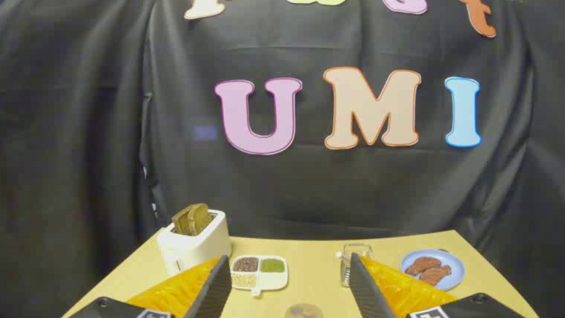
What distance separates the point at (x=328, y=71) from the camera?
73.6 cm
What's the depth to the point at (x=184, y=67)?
79.8 cm
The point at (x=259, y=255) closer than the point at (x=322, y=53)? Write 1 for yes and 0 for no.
1
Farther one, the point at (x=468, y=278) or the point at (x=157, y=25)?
the point at (x=157, y=25)
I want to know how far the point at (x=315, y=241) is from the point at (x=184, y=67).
83.8 cm
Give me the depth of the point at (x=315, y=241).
72.0 cm
